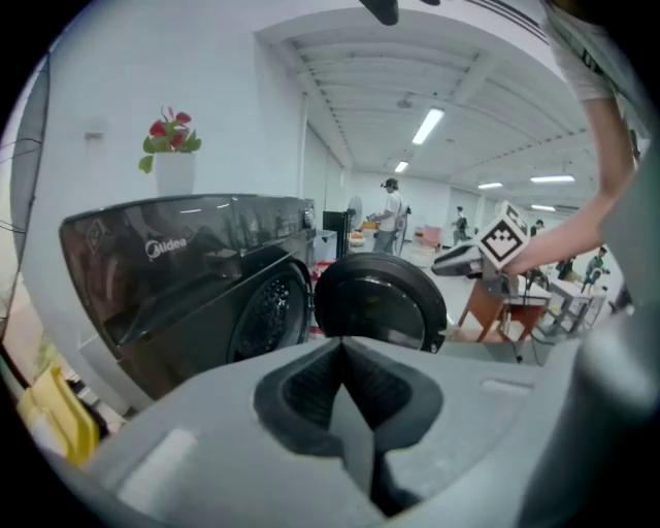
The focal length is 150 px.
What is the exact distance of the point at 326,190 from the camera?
330.1 cm

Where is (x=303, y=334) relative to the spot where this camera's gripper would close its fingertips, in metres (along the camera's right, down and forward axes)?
(-0.134, 0.237, 0.469)

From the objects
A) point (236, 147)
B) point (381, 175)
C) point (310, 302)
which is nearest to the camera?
point (310, 302)

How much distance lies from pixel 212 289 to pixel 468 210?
665.4cm

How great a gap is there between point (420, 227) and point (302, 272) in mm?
5376

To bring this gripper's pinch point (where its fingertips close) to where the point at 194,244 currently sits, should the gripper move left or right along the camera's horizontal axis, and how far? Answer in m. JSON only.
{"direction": "left", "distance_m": 0.178}

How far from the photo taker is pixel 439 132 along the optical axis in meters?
2.00

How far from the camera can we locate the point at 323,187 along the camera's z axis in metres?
3.09

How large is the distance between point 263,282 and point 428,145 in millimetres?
4084

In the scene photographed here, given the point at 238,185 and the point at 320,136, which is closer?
the point at 238,185

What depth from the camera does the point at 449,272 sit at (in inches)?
10.47

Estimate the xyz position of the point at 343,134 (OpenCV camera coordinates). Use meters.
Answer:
(0.183, -2.785, 2.828)

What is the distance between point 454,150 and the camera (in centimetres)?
242.6

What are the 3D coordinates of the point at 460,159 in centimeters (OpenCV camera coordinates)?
(300.0, -247.2, 271.6)

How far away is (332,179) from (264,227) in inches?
153.68

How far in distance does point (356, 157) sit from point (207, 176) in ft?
14.75

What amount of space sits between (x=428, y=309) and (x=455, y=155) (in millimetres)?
4352

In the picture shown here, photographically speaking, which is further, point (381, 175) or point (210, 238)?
point (381, 175)

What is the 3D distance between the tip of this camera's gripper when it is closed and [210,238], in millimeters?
200

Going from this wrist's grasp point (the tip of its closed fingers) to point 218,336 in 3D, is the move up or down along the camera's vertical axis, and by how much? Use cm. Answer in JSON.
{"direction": "down", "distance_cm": 6.1}

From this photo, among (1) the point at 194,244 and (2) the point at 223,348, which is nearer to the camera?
(1) the point at 194,244

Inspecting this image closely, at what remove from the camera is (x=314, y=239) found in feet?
1.85

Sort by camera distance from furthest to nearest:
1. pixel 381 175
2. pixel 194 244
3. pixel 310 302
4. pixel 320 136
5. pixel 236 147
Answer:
1. pixel 381 175
2. pixel 320 136
3. pixel 236 147
4. pixel 310 302
5. pixel 194 244

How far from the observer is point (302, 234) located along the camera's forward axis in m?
0.45

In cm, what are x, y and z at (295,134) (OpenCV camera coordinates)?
(-46.5, -148.5, 147.9)

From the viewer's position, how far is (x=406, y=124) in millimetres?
2055

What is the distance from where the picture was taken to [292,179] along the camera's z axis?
5.394ft
